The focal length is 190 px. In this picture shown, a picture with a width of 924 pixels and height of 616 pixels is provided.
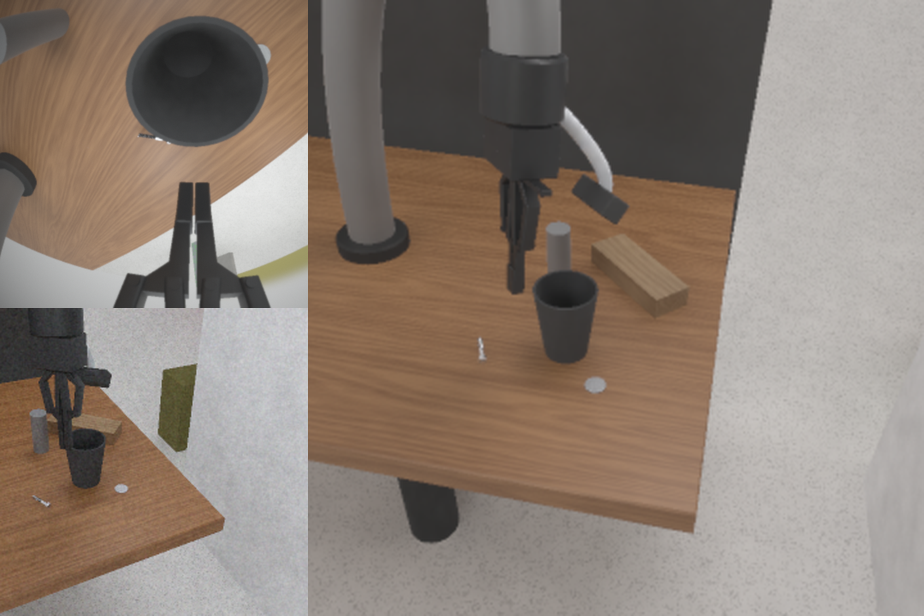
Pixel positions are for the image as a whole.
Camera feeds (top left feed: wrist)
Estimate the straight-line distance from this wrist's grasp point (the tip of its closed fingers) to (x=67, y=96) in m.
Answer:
0.15

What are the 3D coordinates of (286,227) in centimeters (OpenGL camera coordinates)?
(165.9, -98.0, -181.8)

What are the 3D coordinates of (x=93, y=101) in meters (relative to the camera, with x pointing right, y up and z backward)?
(-0.062, 0.052, -0.176)

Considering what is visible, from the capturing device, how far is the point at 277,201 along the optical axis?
1.38 meters

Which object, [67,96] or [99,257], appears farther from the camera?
[99,257]

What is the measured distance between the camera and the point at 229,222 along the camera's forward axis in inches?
63.89

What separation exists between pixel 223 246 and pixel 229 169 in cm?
242.3

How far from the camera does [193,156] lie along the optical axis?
21.7cm

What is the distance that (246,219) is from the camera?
5.236 ft

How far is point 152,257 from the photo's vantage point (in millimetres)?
2459

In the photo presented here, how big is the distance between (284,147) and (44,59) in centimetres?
29.6

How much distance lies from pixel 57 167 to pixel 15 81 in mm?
133

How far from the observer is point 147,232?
0.37m

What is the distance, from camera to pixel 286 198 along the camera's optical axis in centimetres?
134.1

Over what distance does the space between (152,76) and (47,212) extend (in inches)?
15.04

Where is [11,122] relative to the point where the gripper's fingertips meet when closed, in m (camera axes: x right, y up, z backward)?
(-0.218, 0.060, -0.096)

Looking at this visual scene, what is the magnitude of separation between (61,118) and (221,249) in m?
2.65

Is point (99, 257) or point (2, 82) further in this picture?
point (99, 257)

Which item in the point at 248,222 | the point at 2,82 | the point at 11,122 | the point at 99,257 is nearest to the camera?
the point at 2,82

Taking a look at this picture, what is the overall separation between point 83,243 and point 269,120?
0.53 meters

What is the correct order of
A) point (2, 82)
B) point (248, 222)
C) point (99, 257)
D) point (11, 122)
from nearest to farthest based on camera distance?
point (2, 82), point (11, 122), point (99, 257), point (248, 222)

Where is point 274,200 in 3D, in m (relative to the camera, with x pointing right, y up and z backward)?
(1.066, -0.432, -1.365)

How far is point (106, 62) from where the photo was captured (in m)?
0.15

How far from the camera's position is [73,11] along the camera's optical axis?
117 millimetres

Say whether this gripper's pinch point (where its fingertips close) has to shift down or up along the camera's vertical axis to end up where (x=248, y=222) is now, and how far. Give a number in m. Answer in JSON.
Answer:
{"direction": "down", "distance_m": 0.697}

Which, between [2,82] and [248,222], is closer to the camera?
[2,82]
